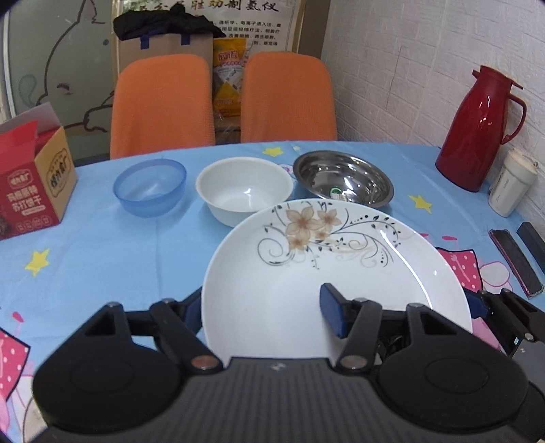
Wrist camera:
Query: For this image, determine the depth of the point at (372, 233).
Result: 0.198 m
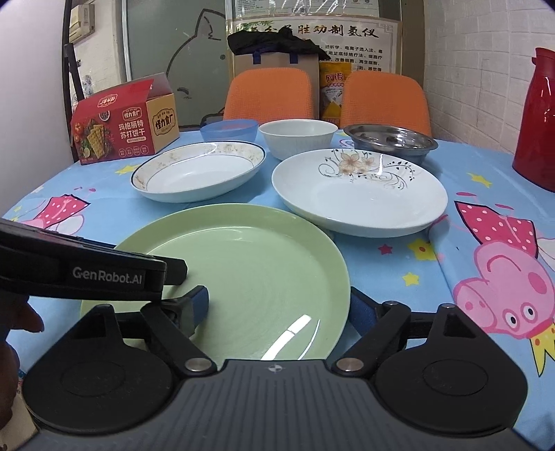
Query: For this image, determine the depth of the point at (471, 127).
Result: 0.719 m
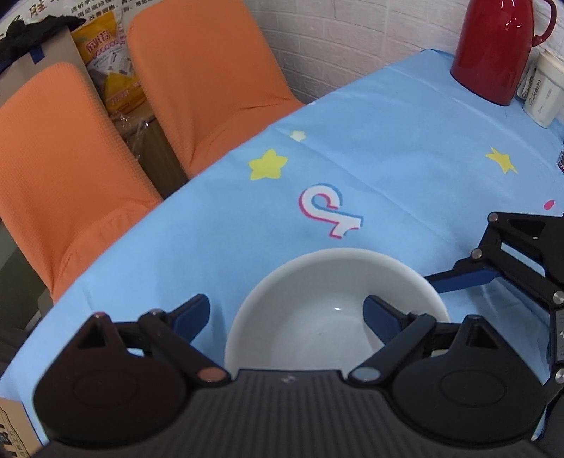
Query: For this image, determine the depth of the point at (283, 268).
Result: 0.136 m
